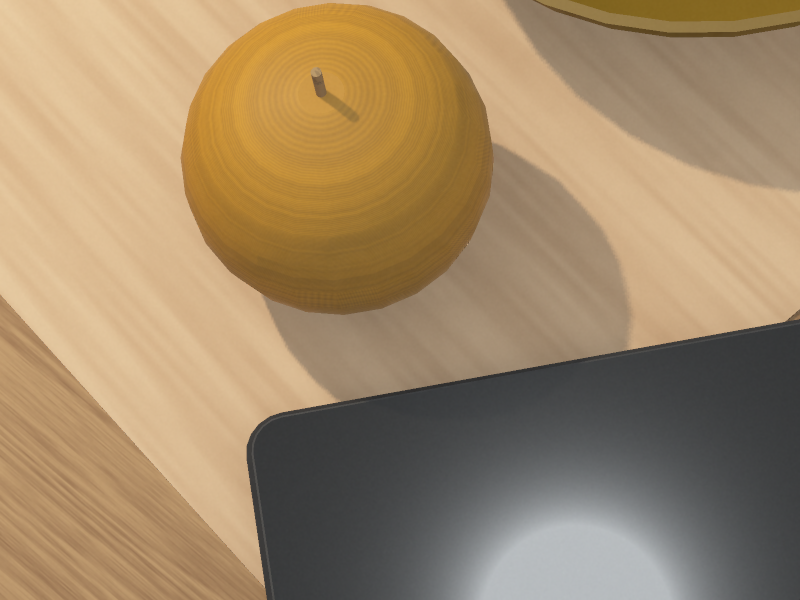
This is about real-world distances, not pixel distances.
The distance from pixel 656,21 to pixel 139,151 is 141 mm.
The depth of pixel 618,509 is 726 mm.
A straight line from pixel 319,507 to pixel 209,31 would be 139 mm long.
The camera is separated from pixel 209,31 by 797 mm.
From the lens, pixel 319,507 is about 733 mm away.
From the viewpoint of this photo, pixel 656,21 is 733 mm away.
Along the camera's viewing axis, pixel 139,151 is 785 mm out.
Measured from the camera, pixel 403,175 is 707 mm away.
